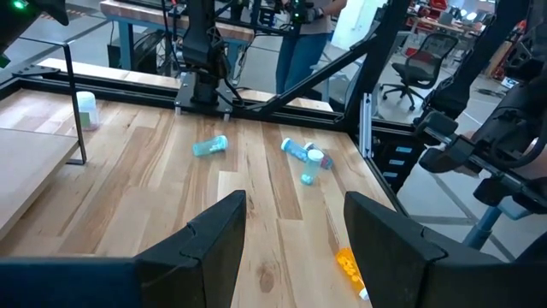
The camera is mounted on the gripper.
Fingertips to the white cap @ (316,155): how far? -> Approximately 368 mm.
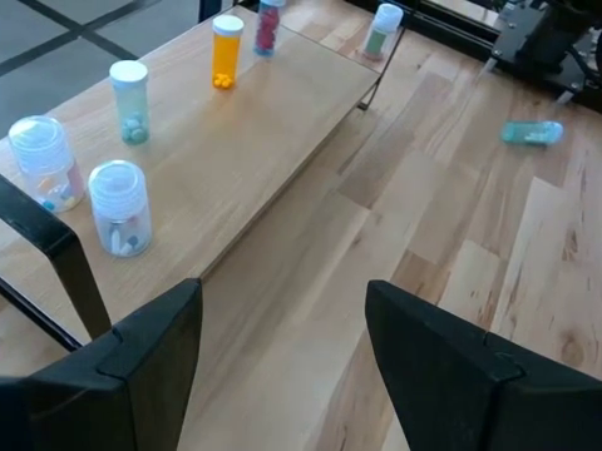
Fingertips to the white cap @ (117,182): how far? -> Approximately 166 mm.
